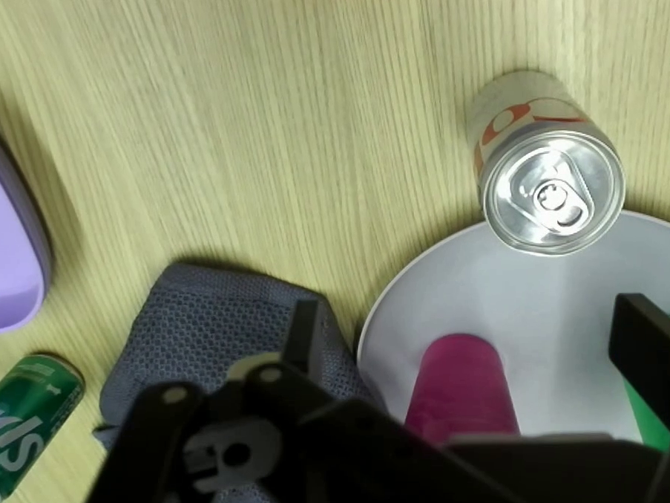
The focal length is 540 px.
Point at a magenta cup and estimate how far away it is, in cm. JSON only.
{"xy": [463, 382], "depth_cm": 33.3}
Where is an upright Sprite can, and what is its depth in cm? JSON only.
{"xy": [4, 433], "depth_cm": 38.0}
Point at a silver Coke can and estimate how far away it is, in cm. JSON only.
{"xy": [549, 192], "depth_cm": 21.4}
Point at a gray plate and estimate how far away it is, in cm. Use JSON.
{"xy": [553, 307], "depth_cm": 36.2}
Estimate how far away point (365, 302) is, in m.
0.384
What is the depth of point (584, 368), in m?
0.383
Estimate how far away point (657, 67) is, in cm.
28.8
